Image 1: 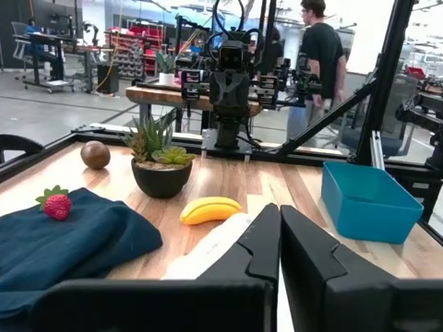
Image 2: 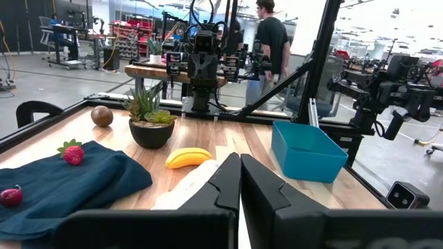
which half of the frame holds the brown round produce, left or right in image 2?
Left.

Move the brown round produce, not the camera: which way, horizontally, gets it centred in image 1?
Right.

